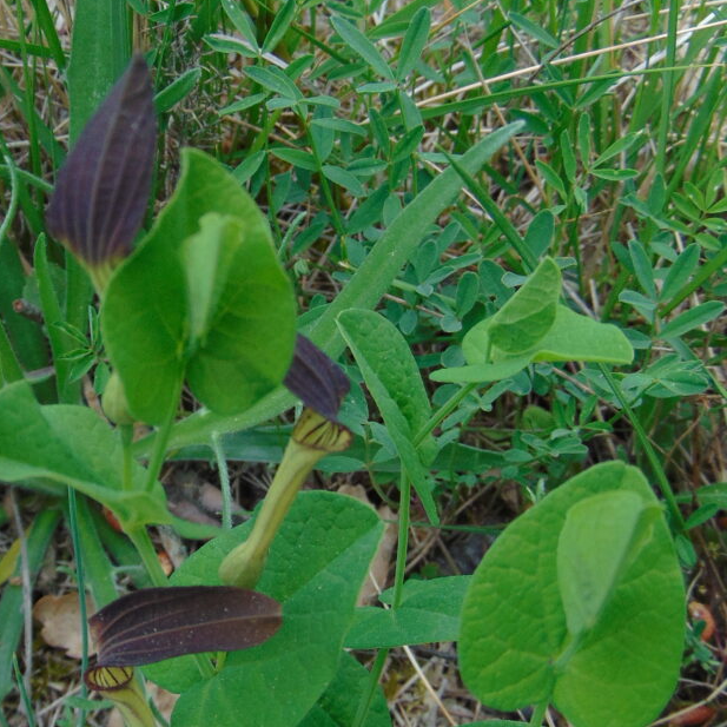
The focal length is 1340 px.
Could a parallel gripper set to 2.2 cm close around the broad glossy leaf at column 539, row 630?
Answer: No
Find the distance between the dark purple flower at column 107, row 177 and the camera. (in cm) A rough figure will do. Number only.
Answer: 15
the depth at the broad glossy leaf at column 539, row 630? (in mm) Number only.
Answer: 186
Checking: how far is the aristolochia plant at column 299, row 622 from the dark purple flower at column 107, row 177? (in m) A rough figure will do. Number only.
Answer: 0.08
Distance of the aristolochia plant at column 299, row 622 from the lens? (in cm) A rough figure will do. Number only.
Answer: 19
